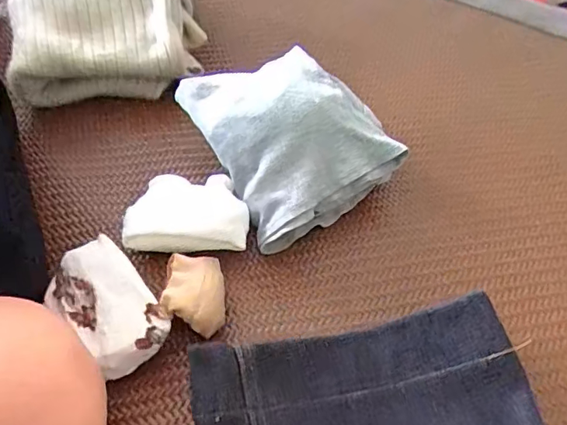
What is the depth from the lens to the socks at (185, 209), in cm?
42.8
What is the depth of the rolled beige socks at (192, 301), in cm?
38.5
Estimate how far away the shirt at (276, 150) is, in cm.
45.9
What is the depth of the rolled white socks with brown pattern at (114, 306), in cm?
36.2
